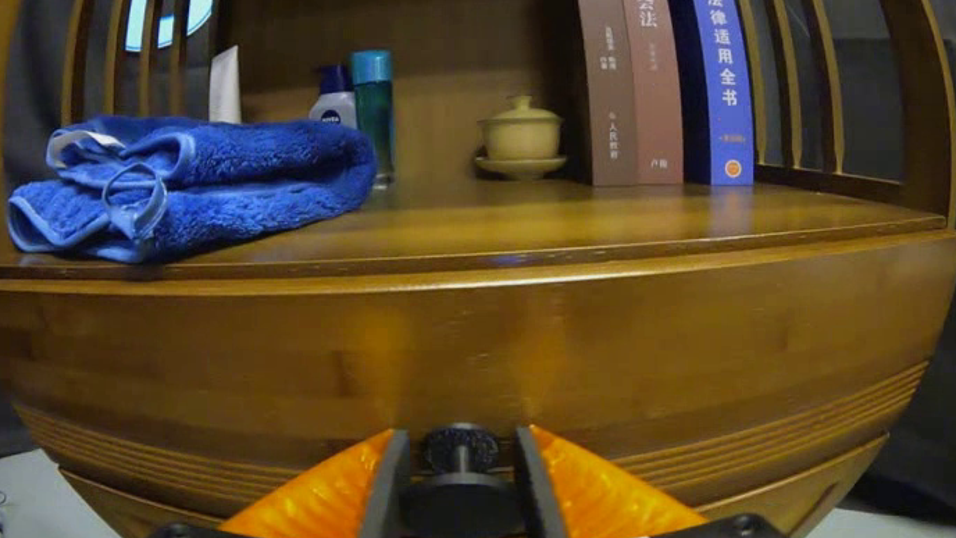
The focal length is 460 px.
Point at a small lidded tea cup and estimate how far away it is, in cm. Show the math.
Position in the image: (520, 132)
Endpoints: (482, 137), (560, 137)
Size in pixels = 560 − 482 = 78 px
Real size ≈ 6.7 cm
Distance = focal length × real size ÷ size in pixels = 460 × 6.7 ÷ 78 = 39.5 cm
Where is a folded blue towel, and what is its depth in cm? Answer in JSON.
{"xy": [189, 184], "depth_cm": 16.0}
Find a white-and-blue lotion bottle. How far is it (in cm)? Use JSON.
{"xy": [334, 100], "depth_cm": 40.0}
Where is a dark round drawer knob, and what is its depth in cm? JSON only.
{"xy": [459, 452], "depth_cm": 12.0}
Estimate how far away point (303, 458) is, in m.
0.131
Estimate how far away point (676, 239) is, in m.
0.134
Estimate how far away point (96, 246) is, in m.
0.141
